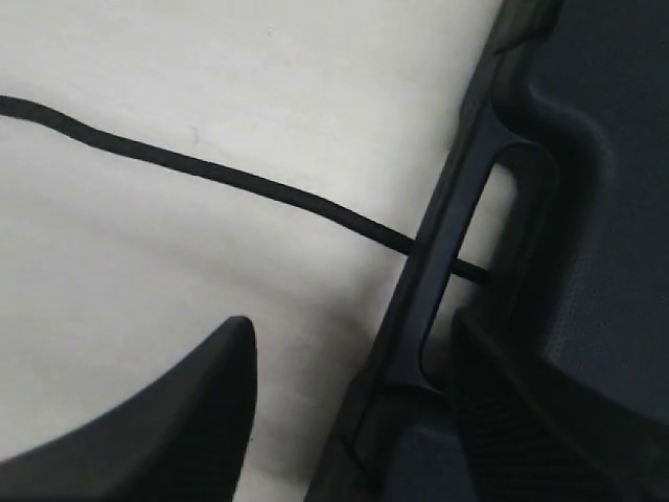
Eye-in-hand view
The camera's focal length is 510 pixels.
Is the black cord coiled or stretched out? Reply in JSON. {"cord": "stretched out"}
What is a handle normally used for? Carrying or lifting something
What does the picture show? A black cord runs across a pale surface and under the handle of a dark case, with dark gripper fingers at the bottom edge.
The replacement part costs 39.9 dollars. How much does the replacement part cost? 39.9 dollars
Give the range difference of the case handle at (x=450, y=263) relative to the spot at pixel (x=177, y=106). -29 millimeters
